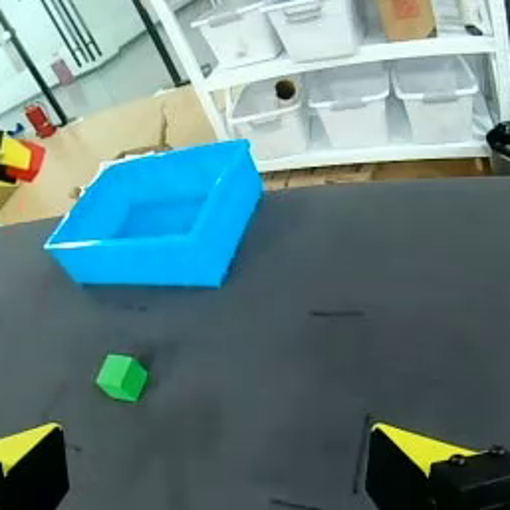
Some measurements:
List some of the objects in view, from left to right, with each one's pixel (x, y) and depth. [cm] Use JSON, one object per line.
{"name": "green cube", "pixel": [122, 378], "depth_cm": 34.5}
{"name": "blue plastic bin", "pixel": [181, 217], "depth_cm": 53.0}
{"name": "clear plastic storage box", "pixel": [274, 127], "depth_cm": 153.6}
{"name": "white storage shelf", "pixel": [318, 155], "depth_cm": 155.5}
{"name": "clear plastic storage box", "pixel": [350, 104], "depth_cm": 135.3}
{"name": "white storage shelf", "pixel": [376, 48], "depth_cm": 113.7}
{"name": "clear plastic storage box", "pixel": [441, 98], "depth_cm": 119.2}

